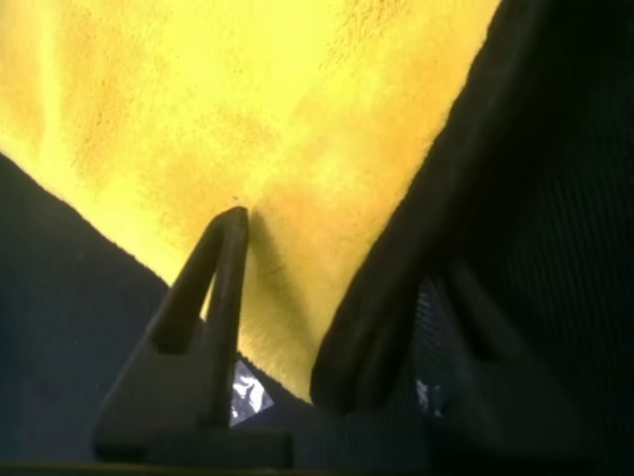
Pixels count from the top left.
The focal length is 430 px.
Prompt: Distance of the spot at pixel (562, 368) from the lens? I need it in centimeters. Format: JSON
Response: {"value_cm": 11.2}

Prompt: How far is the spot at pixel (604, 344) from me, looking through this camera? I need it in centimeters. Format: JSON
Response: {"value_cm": 10.8}

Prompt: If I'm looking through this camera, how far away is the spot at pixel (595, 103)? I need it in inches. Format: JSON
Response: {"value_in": 3.9}

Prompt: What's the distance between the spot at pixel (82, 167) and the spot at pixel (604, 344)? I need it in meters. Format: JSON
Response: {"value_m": 0.167}

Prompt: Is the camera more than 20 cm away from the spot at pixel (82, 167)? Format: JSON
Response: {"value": false}

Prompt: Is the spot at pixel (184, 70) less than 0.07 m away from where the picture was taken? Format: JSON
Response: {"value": false}

